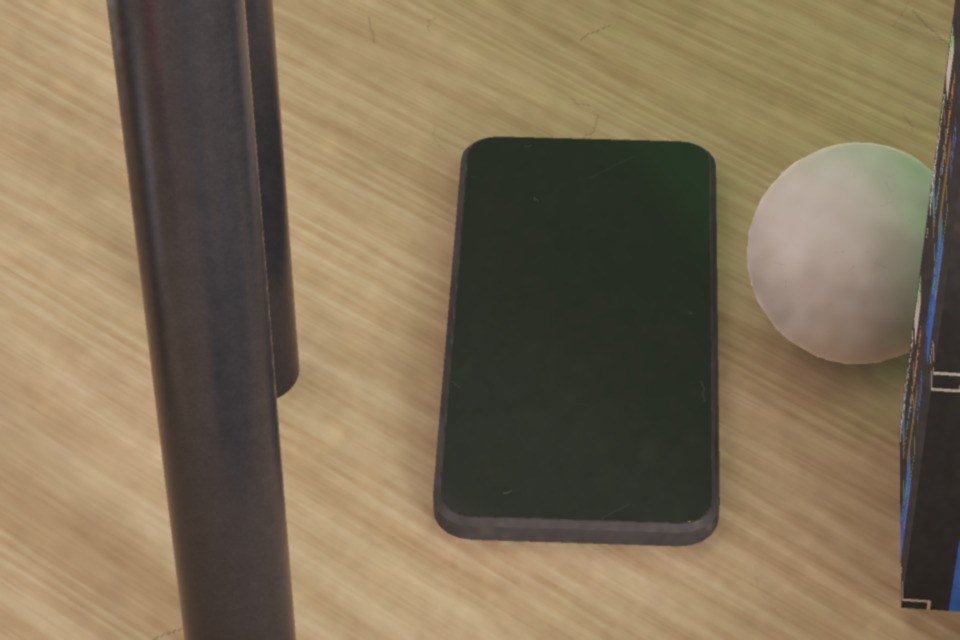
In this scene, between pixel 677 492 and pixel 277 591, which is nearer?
pixel 277 591

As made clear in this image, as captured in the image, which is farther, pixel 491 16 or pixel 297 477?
pixel 491 16

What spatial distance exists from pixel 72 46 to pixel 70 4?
2.0 centimetres

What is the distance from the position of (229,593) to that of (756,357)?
0.197m

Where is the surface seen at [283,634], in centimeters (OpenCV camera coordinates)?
(-4.3, 6.9, 64.6)

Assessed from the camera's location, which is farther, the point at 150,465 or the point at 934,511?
the point at 150,465

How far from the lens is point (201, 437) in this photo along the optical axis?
59.4cm

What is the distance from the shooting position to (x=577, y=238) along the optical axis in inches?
31.22

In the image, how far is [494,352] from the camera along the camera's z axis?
2.500 ft

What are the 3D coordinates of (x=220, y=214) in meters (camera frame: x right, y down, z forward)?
(-0.049, -0.020, 0.554)

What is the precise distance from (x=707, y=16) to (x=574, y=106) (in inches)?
2.27

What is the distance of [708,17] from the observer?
2.868 ft

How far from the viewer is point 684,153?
81.8 centimetres

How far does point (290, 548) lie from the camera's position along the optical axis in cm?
72.5

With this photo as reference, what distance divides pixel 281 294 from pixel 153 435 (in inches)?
2.00

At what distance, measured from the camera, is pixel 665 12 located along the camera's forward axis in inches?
34.49

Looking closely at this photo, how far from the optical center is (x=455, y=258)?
0.789 meters
